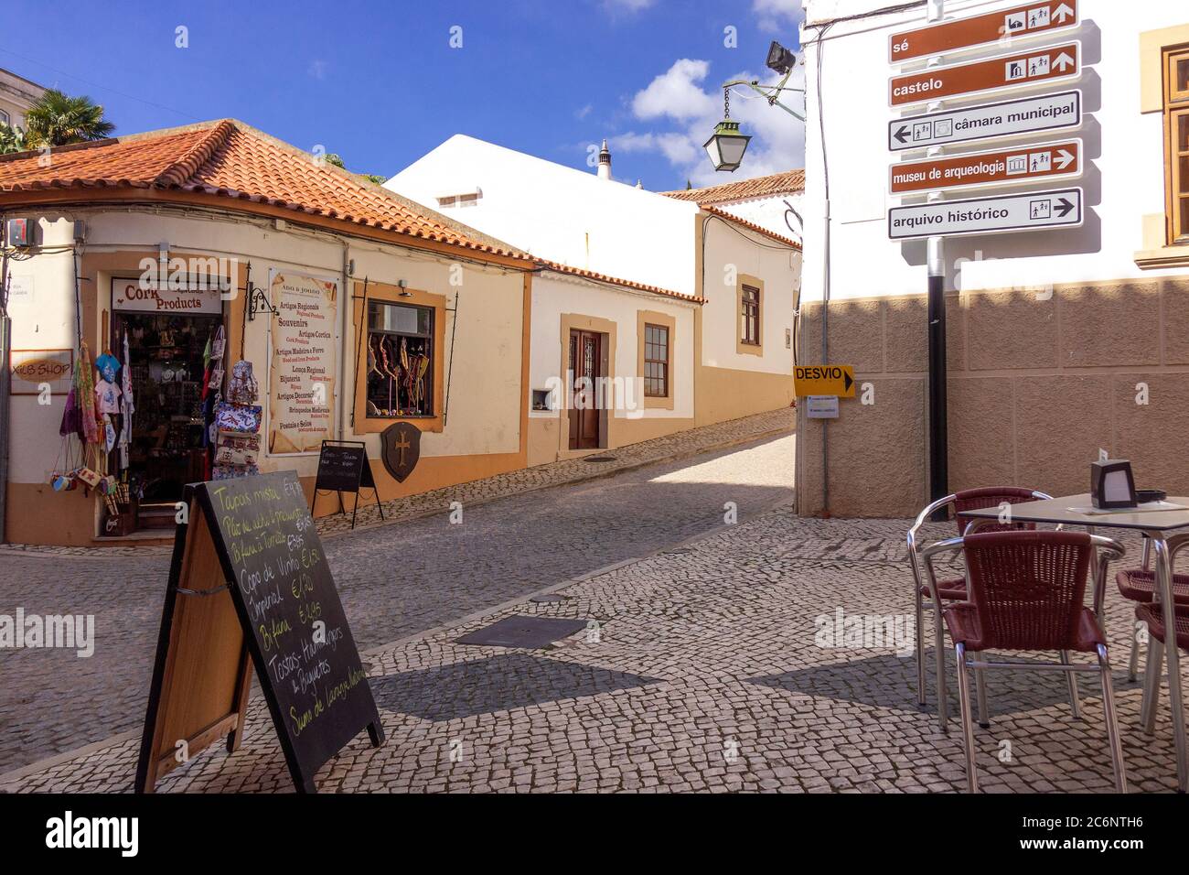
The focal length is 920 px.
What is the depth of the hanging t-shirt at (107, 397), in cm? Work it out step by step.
Endpoints: (104, 380), (104, 415)
True span ≈ 36.7 cm
Span in pixels = 415 − 380 = 35 px
Depth = focal length × true span ÷ span in pixels = 920 × 36.7 ÷ 35 = 964.7 cm
